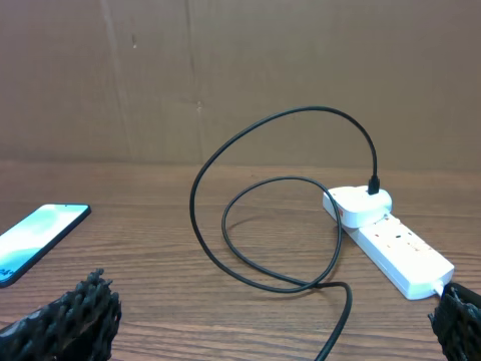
Prompt: Looking at this frame, how far are the fingertips from the phone in mm? Roughly is fine.
Response: about 423 mm

